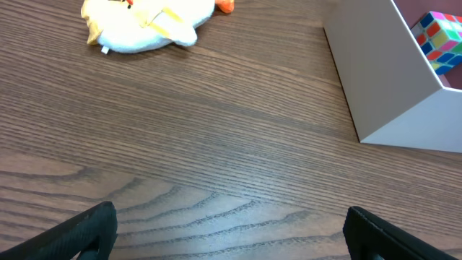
If you push the white duck toy located at <133, 25> sideways from its left side, as seen from the camera, does it move away from the gripper or toward the gripper?
toward the gripper
If sunlight bounced off a mirror at the white duck toy located at <133, 25> and landed on the colour cube located at <437, 32>, which way in the frame would the reflected light travel, left or right?
right
Are both of these false from the camera's view: 'the colour cube located at <437, 32> is left of the gripper' and 'the gripper is right of the colour cube located at <437, 32>'?
yes
